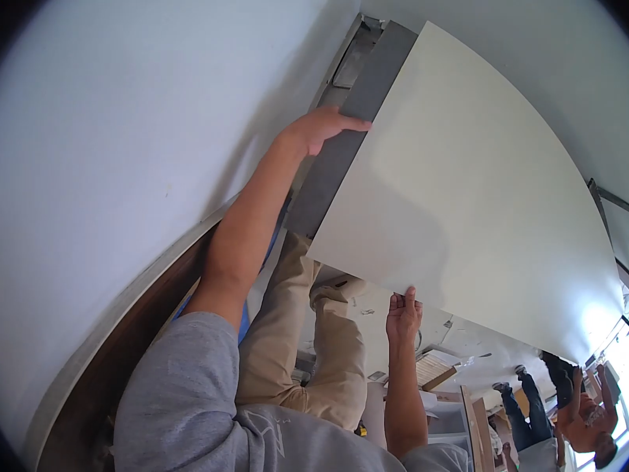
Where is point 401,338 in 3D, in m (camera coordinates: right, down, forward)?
(0.178, 0.208, 0.438)

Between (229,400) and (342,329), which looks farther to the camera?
(342,329)

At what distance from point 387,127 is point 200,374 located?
395mm

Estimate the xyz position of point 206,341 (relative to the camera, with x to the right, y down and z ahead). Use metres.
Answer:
(-0.098, 0.093, 0.186)

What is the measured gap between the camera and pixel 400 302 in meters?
0.501

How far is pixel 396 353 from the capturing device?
16.93 inches

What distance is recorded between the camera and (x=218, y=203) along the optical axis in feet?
1.123

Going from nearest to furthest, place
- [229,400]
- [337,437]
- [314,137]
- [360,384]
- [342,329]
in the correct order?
[229,400]
[337,437]
[314,137]
[360,384]
[342,329]

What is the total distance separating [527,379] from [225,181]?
2.344 m

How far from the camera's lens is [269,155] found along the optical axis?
31.7 cm

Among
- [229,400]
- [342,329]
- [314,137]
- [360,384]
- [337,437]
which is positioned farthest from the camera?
[342,329]

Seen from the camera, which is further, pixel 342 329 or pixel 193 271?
pixel 342 329

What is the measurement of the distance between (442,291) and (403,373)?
0.646ft

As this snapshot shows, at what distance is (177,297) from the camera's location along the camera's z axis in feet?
0.802

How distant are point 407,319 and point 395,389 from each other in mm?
147

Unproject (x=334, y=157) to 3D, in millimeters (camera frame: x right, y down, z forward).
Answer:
(32, -127, 374)

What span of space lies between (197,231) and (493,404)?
2.743 m

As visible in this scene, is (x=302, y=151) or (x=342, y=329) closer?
(x=302, y=151)

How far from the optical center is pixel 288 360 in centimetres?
44.8

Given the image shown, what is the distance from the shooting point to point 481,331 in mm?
1133

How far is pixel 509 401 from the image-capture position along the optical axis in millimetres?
1080

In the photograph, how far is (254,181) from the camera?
31.9 cm

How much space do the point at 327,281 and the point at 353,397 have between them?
568 mm
